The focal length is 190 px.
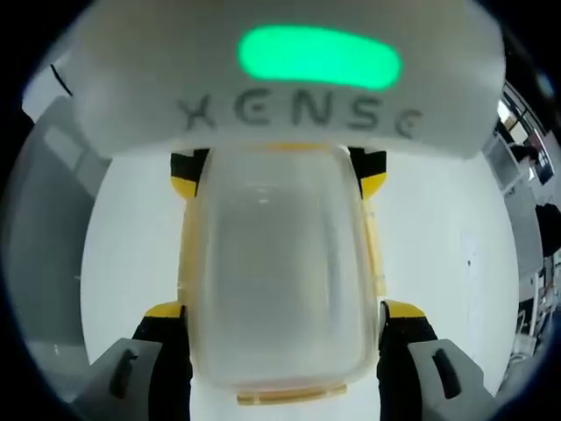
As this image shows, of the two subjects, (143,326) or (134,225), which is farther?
(134,225)

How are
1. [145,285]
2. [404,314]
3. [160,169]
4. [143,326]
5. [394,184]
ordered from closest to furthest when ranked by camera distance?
[143,326] → [404,314] → [145,285] → [160,169] → [394,184]

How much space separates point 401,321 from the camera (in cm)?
8.4

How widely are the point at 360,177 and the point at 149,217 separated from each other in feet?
0.687

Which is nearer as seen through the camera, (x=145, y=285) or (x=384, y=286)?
(x=145, y=285)

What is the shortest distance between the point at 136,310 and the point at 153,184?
0.147 metres

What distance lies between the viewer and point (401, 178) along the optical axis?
0.236m

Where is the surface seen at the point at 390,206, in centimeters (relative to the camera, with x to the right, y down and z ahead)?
(13.8, -1.2, 21.2)

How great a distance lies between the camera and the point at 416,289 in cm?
17.3

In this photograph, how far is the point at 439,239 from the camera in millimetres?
205

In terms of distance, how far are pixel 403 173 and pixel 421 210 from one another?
64 mm

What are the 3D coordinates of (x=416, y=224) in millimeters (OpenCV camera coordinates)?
(183, 12, 208)

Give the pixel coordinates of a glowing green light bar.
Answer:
(320, 57)

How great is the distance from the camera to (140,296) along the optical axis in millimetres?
135

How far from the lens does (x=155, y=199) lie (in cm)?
17.7

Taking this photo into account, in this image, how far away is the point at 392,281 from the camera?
17.4 centimetres

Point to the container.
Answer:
(280, 272)

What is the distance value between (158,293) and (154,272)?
0.071ft

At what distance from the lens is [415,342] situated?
0.203ft
